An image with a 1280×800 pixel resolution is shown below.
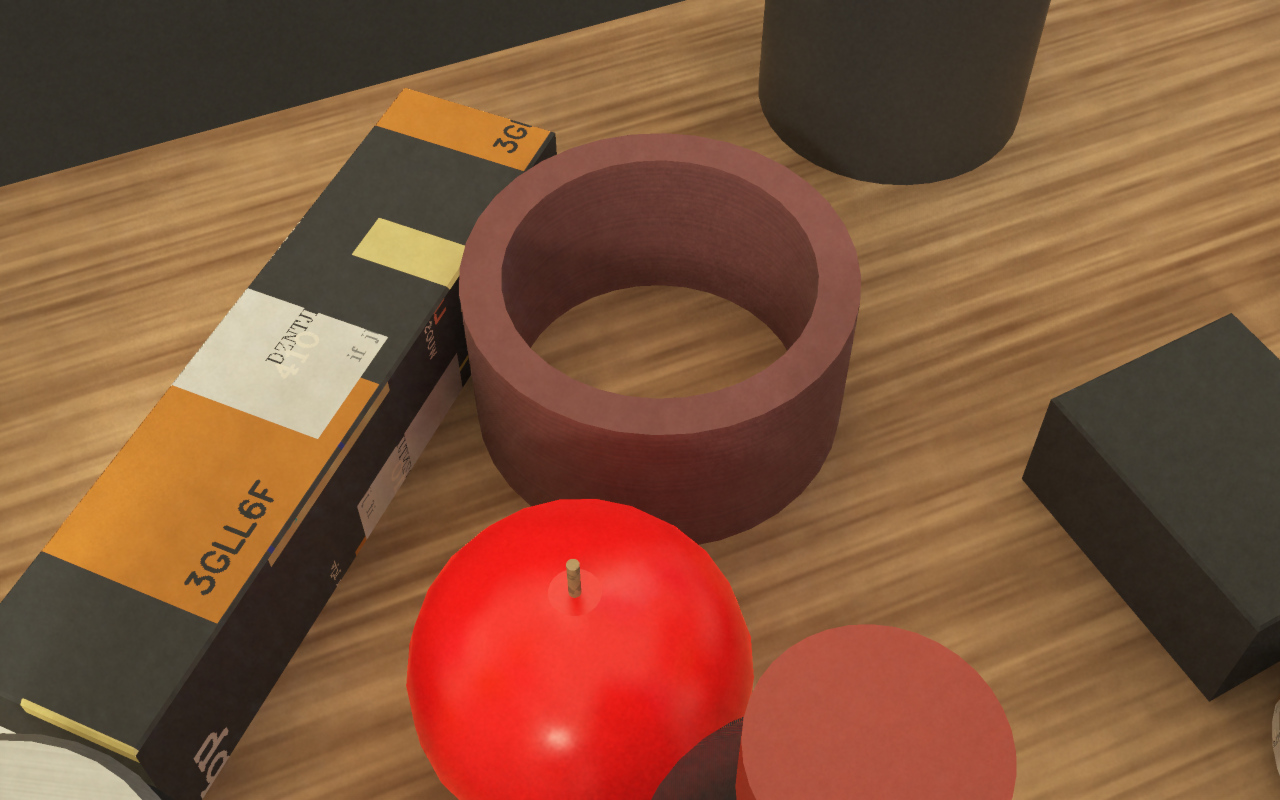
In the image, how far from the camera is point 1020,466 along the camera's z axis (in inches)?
14.74

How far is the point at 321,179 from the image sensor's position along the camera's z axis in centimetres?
43.7

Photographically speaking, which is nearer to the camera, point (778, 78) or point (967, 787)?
point (967, 787)

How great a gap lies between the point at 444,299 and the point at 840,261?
3.80 inches

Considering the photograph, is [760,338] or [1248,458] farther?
[760,338]

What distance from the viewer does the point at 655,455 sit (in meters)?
0.328

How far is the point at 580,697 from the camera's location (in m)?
0.270

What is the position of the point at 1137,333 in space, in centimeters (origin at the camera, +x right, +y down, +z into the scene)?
(13.6, -1.8, 40.1)

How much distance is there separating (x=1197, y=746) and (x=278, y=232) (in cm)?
27.9

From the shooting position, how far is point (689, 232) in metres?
0.393

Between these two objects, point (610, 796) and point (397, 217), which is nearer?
point (610, 796)

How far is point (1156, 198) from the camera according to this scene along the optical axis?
43.2cm

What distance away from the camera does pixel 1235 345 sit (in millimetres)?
353

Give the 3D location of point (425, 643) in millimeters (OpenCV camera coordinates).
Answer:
(-42, 48, 287)

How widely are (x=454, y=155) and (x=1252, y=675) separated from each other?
0.234 m

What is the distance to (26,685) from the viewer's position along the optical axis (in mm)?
295

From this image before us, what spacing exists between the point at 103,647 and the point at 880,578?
0.177 m

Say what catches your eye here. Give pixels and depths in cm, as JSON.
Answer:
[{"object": "box", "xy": [1179, 495], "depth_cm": 32.7}]
